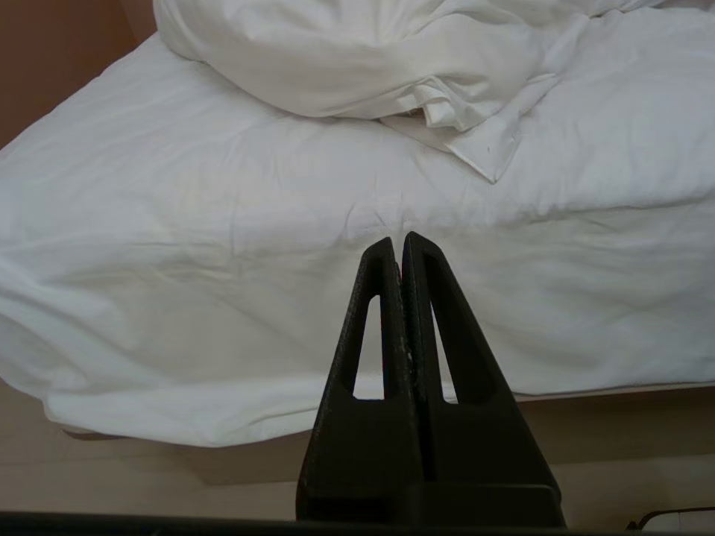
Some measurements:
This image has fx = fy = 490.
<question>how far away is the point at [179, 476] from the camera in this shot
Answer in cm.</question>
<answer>84.5 cm</answer>
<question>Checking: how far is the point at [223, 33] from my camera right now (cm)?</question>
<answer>52.8 cm</answer>
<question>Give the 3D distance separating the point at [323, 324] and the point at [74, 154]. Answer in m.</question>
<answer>0.354 m</answer>
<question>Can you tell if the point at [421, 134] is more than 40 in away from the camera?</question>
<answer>No</answer>
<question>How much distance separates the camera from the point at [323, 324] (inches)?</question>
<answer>19.6 in</answer>
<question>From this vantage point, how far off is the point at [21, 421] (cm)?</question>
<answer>99.1 cm</answer>
